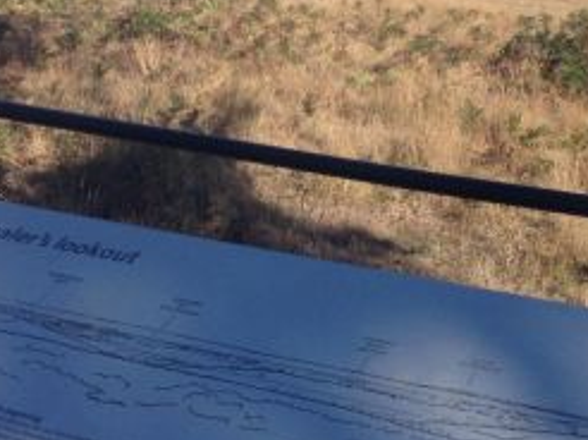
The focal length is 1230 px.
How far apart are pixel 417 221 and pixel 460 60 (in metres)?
6.35

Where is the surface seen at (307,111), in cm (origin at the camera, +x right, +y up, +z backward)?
(11, 86, -971)

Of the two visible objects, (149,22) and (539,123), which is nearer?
(539,123)

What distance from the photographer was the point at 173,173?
6892mm

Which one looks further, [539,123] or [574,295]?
[539,123]

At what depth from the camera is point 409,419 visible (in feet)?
6.31

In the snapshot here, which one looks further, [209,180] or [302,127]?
[302,127]

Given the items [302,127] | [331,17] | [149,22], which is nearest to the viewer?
[302,127]

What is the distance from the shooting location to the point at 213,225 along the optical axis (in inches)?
247

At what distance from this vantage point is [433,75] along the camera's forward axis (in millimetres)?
11602

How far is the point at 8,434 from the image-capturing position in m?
2.06

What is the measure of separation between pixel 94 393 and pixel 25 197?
4939 millimetres

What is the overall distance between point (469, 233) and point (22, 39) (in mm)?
7735

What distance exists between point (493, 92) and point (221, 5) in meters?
6.80

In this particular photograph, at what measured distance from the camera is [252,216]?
644 centimetres

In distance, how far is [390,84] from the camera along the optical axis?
419 inches

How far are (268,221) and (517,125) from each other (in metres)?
3.09

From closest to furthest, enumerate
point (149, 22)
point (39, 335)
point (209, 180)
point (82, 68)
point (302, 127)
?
point (39, 335)
point (209, 180)
point (302, 127)
point (82, 68)
point (149, 22)

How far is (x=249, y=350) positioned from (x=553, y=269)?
3966mm

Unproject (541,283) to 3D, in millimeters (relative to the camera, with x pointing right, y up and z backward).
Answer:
(1146, -293, -5655)

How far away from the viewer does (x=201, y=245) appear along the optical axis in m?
2.46

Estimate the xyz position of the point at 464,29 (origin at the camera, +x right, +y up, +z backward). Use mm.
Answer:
(2248, 2500, -16013)

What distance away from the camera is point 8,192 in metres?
7.03
